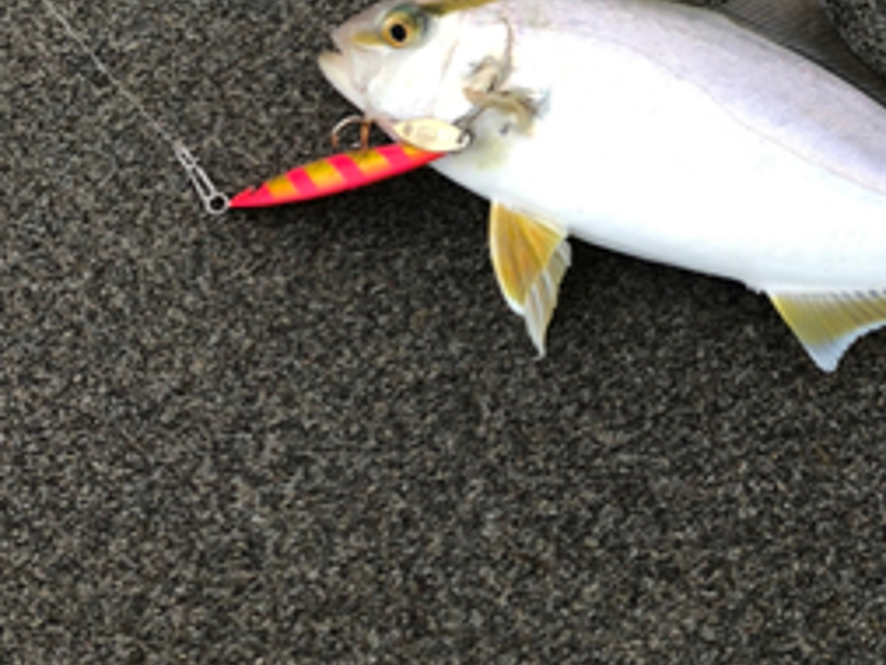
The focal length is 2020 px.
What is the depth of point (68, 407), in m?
0.756
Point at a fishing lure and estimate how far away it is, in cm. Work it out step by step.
Location: (334, 176)
Edges: (229, 204), (439, 152)
Apparent size = √((439 - 229)² + (204 - 152)²) = 216 px
Physical size ≈ 7.9 cm
Depth = focal length · physical size / apparent size = 2020 · 7.9 / 216 = 73.9 cm
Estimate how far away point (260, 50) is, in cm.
79.0
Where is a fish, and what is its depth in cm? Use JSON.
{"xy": [754, 166], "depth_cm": 69.9}
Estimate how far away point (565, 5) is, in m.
0.711
